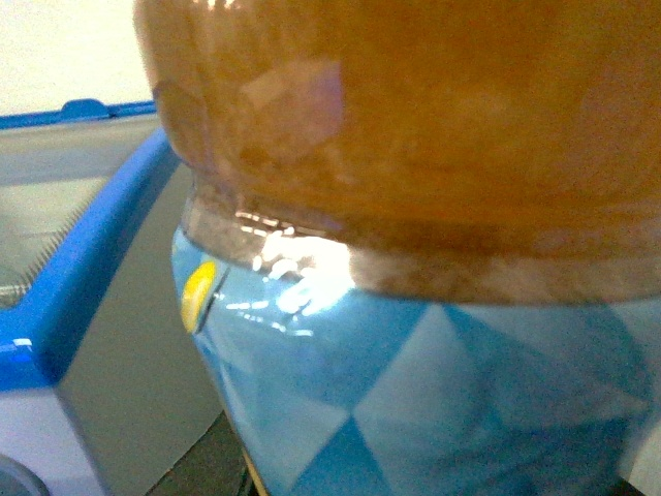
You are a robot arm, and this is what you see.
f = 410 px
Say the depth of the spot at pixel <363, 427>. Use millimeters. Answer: approximately 139 millimeters
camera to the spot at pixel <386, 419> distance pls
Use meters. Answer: approximately 0.139 meters
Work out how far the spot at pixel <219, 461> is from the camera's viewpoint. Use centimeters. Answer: approximately 7.0 centimeters
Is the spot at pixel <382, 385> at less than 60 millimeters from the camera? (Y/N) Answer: N
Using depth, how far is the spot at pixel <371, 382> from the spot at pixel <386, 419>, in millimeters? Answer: approximately 17 millimeters
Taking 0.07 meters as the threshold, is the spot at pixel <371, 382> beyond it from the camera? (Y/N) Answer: Y
